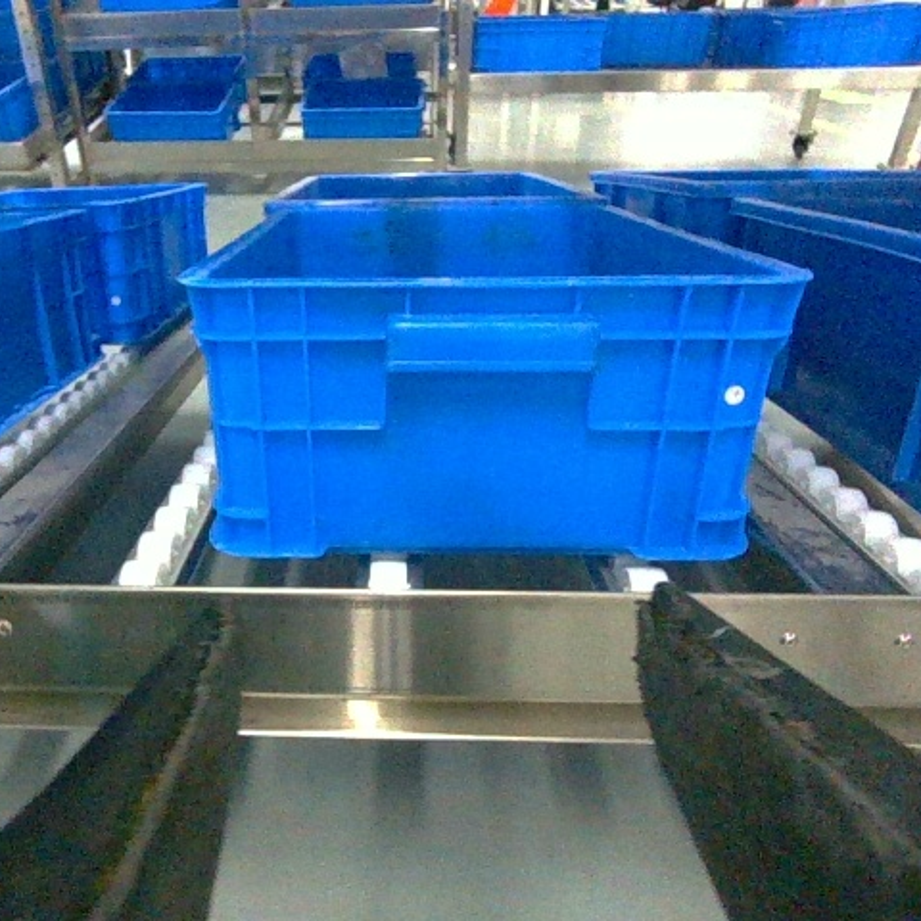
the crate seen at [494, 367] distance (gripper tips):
30 centimeters
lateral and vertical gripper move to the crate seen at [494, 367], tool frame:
6 centimeters to the right / 7 centimeters down
